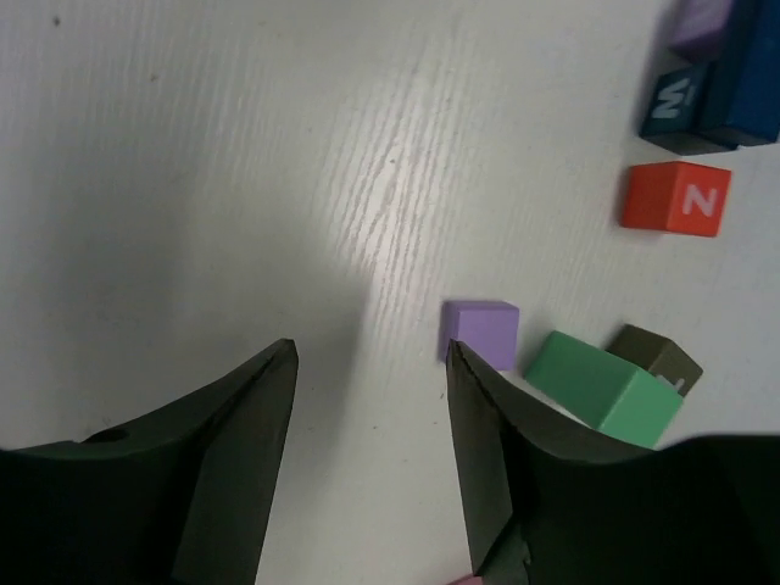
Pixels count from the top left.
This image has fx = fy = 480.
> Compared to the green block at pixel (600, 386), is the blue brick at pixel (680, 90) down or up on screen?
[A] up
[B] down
A
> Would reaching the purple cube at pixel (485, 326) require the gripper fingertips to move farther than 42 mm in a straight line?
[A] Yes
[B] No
A
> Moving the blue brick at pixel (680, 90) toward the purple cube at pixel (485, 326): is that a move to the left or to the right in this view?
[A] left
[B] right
A
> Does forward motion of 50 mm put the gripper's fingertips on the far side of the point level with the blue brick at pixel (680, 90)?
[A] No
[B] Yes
A
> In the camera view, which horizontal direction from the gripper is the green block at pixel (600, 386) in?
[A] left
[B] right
B
